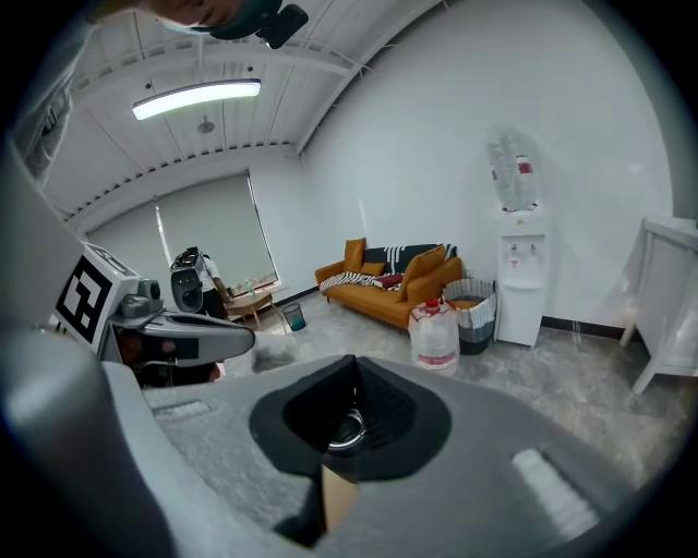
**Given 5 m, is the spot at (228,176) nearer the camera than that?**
Yep

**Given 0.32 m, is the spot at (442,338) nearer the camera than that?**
Nope

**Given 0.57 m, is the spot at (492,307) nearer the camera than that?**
Nope

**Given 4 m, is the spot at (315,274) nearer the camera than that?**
Yep

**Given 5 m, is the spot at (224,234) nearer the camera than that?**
Yep

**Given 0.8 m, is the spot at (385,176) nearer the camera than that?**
Nope

